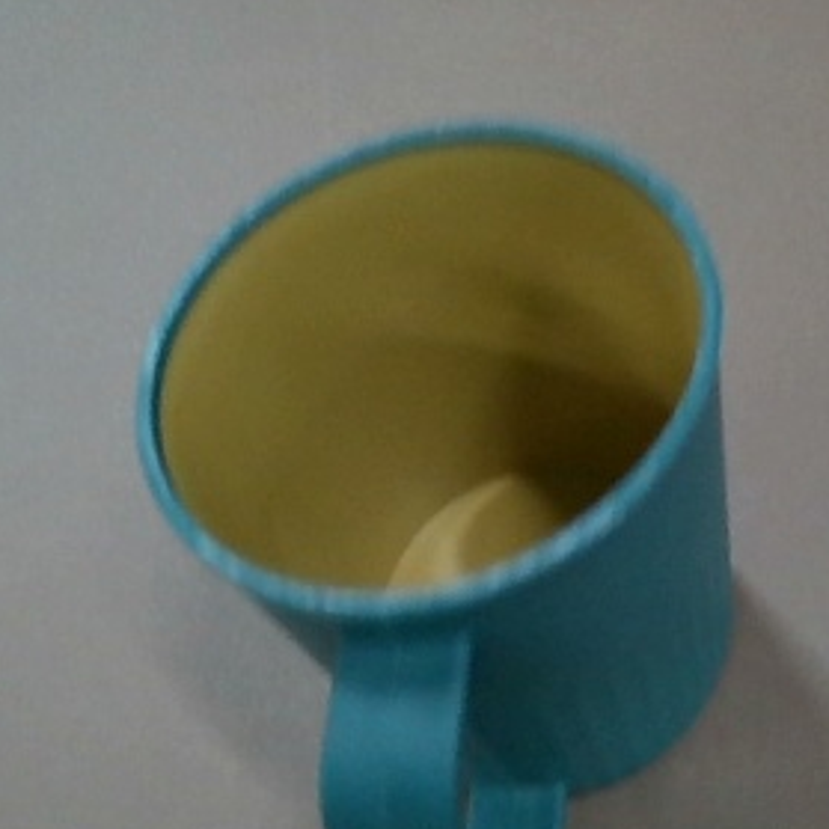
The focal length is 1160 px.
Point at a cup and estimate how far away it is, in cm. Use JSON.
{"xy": [453, 459], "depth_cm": 23.7}
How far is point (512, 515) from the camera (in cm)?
24.6
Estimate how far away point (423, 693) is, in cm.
14.5
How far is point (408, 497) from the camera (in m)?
0.24
